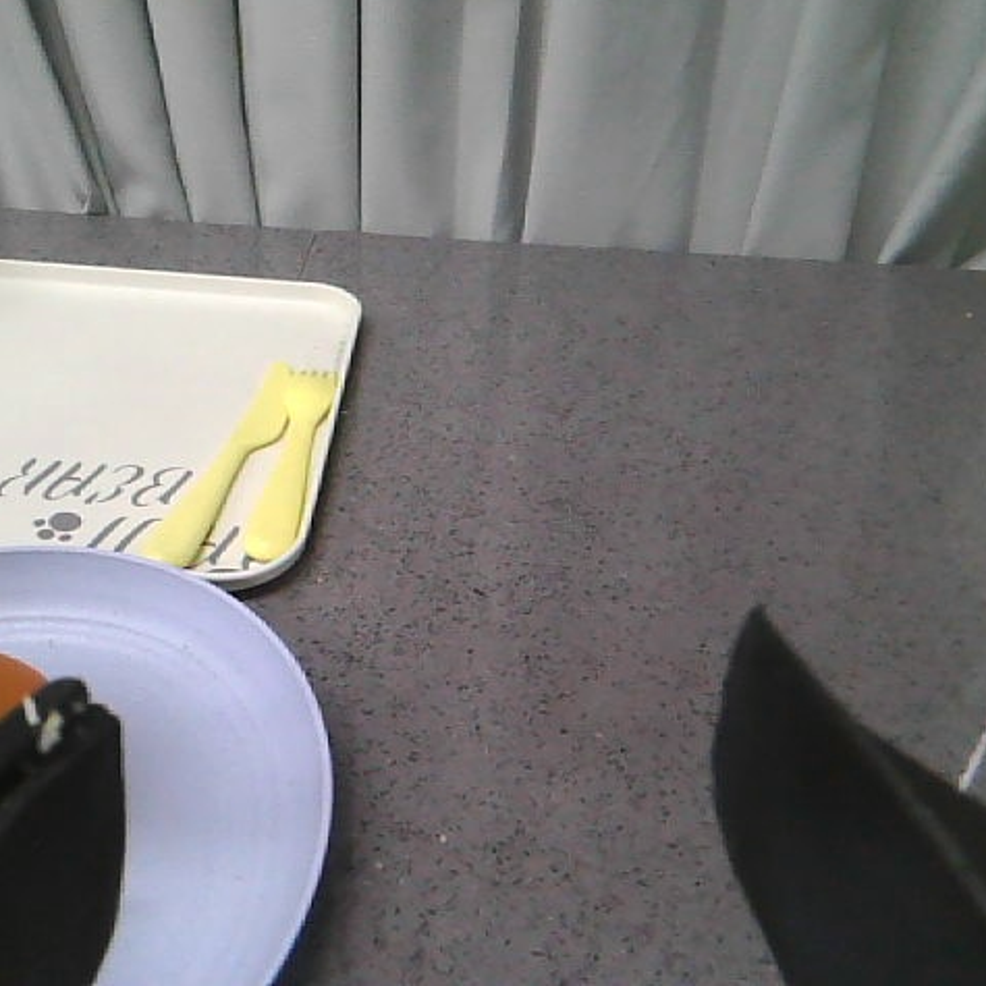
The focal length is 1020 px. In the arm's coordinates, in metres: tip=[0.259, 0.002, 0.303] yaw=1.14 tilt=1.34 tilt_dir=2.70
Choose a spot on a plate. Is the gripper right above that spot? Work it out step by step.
Plate: pixel (227, 758)
Where the gripper would land: below the picture
Gap right in the picture ≈ -0.058 m
Gap up in the picture ≈ 0.147 m
Picture right, in the arm's axes = (cos(yaw), sin(yaw)) = (cos(1.14), sin(1.14)) = (0.418, 0.909)
Picture up, in the arm's axes = (-sin(yaw), cos(yaw)) = (-0.909, 0.418)
Move = gap right × picture right + gap up × picture up = -0.058 × (0.418, 0.909) + 0.147 × (-0.909, 0.418) = (-0.158, 0.009) m
Goal = tip + move = (0.259, 0.002) + (-0.158, 0.009) = (0.101, 0.011) m
Distance to move = √((-0.158)² + 0.009²) = 0.158 m
Lined up (within 0.02 m)? 0.158 ≥ 0.02, so no
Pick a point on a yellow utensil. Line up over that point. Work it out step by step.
Yellow utensil: pixel (177, 538)
Where the gripper would land: below the picture
Gap right in the picture ≈ -0.093 m
Gap up in the picture ≈ 0.257 m
Picture right, in the arm's axes = (cos(yaw), sin(yaw)) = (cos(1.14), sin(1.14)) = (0.418, 0.909)
Picture up, in the arm's axes = (-sin(yaw), cos(yaw)) = (-0.909, 0.418)
Move = gap right × picture right + gap up × picture up = -0.093 × (0.418, 0.909) + 0.257 × (-0.909, 0.418) = (-0.272, 0.023) m
Goal = tip + move = (0.259, 0.002) + (-0.272, 0.023) = (-0.013, 0.025) m
Distance to move = √((-0.272)² + 0.023²) = 0.273 m
Lined up before the move (within 0.02 m)? 0.273 ≥ 0.02, so no
